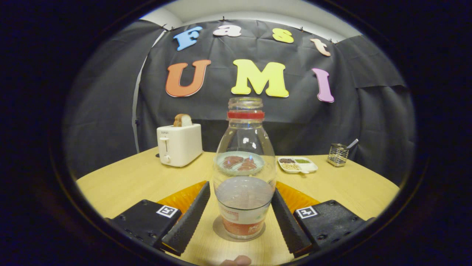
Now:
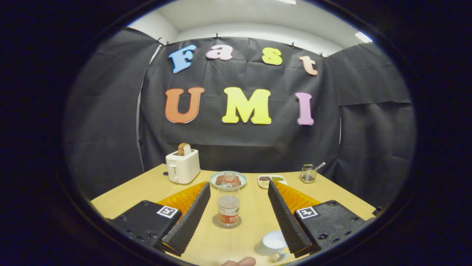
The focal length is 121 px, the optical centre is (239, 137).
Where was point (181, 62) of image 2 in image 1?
[186, 41]
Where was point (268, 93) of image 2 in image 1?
[283, 66]
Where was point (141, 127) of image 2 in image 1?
[138, 107]
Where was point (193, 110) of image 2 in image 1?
[198, 82]
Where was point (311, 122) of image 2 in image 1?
[331, 99]
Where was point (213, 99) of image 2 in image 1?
[221, 70]
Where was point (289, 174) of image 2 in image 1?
[314, 157]
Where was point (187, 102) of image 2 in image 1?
[191, 74]
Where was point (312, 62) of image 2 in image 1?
[324, 45]
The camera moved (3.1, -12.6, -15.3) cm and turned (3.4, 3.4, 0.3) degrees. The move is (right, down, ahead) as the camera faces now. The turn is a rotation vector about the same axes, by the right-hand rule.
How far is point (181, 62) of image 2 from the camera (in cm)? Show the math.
Match in image 1: (186, 41)
Lens distortion: too large to triangulate
Depth by eye ≈ 77.1 cm
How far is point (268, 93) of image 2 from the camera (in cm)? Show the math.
Match in image 1: (283, 66)
Lens distortion: too large to triangulate
Depth by eye ≈ 83.1 cm
